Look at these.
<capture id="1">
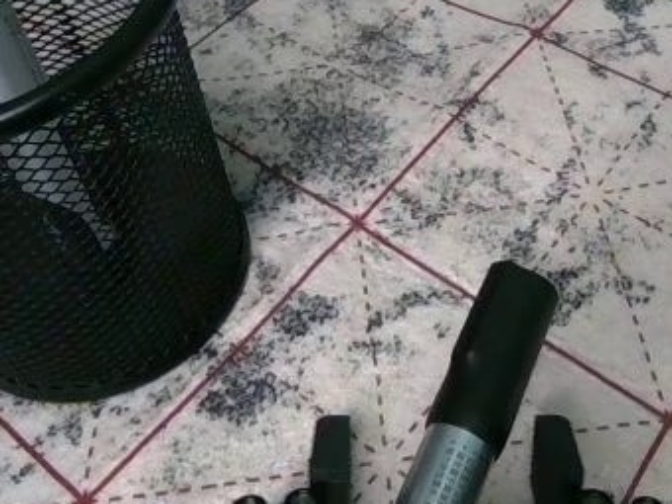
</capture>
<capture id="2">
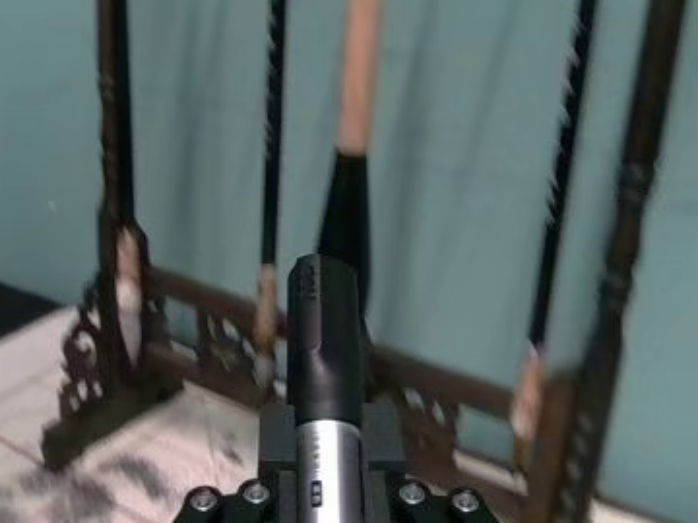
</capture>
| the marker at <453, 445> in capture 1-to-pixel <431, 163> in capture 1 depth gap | 6 cm |
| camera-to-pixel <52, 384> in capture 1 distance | 19 cm |
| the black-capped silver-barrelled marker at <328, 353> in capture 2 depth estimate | 17 cm |
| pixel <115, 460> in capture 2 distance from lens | 41 cm |
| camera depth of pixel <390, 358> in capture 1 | 20 cm |
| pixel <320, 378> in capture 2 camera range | 16 cm |
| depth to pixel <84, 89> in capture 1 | 13 cm |
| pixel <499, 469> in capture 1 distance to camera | 18 cm |
